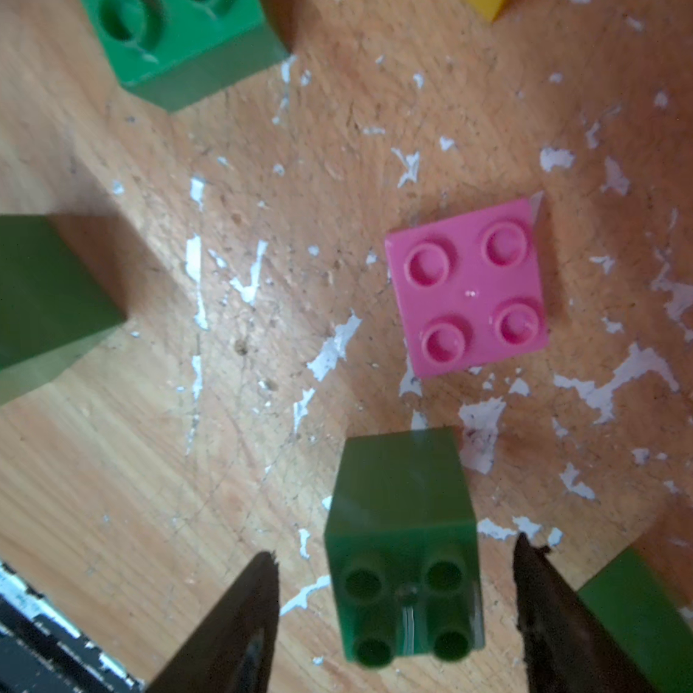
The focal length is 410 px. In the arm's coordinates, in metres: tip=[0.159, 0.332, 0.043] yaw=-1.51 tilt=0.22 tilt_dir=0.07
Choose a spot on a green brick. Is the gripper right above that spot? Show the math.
Green brick: pixel (399, 487)
Where the gripper would land: (400, 575)
Error right in the picture ≈ -0.001 m
Error up in the picture ≈ 0.020 m
Picture right, in the arm's axes = (cos(yaw), sin(yaw)) = (cos(-1.51), sin(-1.51)) = (0.061, -0.998)
Picture up, in the arm's axes = (-sin(yaw), cos(yaw)) = (0.998, 0.061)
Move = error right * picture right + error up * picture up = -0.001 * (0.061, -0.998) + 0.020 * (0.998, 0.061) = (0.020, 0.002) m
Goal = tip + move = (0.159, 0.332) + (0.020, 0.002) = (0.179, 0.334) m
Length of the move = sqrt(0.020^2 + 0.002^2) = 0.02010 m
Lined up (within 0.02 m)? 0.02010 >= 0.02, so no
